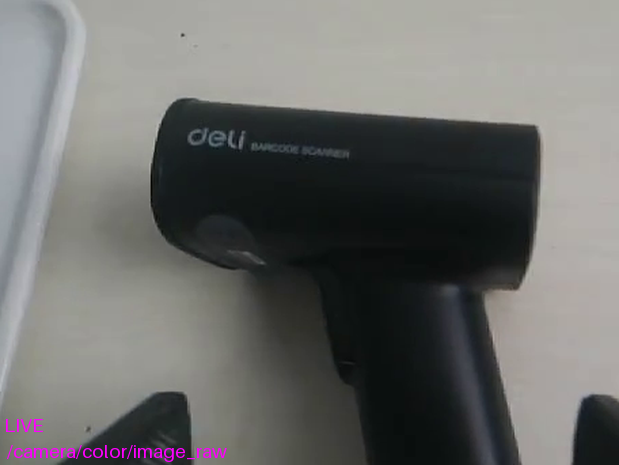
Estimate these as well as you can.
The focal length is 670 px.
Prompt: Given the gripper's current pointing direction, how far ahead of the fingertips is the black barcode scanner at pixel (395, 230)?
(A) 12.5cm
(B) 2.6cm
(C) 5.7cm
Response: C

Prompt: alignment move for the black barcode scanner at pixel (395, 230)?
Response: 0.5cm right, 2.0cm up

